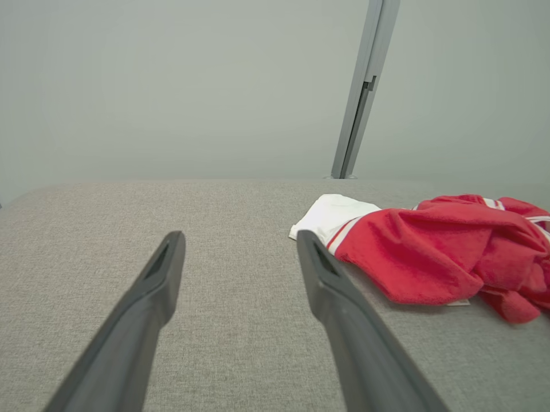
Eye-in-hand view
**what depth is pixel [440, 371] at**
21.7 cm

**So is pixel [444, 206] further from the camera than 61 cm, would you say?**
no

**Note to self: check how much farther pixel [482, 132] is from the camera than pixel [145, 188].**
39.9 cm

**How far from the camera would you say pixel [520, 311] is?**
24.6 cm

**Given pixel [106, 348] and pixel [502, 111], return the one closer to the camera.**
pixel [106, 348]

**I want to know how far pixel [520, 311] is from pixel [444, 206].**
10.6 cm

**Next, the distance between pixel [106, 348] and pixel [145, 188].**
42.0 cm

